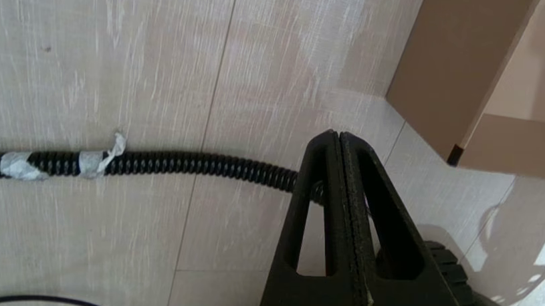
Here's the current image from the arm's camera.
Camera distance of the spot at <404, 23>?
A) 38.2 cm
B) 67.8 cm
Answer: A
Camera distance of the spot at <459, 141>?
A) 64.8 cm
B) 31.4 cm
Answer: B
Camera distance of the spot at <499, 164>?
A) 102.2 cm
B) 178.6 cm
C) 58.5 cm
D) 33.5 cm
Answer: D
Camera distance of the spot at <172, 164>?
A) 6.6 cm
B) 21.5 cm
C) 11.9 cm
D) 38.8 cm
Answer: D
